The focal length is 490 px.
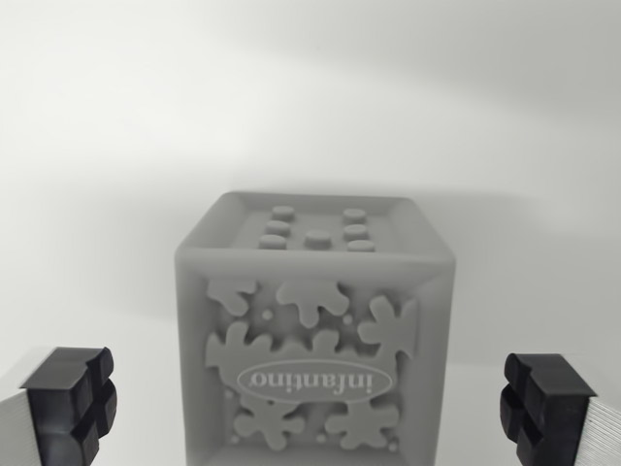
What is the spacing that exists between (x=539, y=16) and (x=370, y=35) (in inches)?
1.75

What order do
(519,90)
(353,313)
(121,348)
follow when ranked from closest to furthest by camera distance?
(353,313) < (519,90) < (121,348)

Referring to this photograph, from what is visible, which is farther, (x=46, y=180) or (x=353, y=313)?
(x=46, y=180)

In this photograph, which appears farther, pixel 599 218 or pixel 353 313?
pixel 599 218

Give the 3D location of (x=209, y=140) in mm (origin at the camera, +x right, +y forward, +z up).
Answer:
(-31, 140, 27)

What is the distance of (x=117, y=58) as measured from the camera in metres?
0.134

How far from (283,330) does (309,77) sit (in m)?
0.071

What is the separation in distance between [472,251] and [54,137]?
12.6 centimetres

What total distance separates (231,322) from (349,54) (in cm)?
7.9

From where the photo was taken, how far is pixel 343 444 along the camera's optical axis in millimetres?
107

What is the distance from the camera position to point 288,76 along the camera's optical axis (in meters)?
0.135

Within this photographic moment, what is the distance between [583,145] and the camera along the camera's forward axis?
5.49 inches

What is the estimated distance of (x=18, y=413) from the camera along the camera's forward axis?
85 mm

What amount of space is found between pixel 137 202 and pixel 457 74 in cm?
9.8

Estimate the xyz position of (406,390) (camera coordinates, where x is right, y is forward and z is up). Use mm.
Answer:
(19, 104, -33)

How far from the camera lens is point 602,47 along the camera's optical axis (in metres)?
0.132

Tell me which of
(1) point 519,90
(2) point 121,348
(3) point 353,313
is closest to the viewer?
(3) point 353,313

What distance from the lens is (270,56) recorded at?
0.133m

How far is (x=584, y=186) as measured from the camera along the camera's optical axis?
0.143 m

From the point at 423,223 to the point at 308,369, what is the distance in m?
0.049

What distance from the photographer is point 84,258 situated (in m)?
0.151

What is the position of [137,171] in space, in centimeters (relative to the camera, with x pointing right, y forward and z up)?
(-5.2, 14.3, 1.8)

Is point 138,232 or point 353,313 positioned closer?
point 353,313
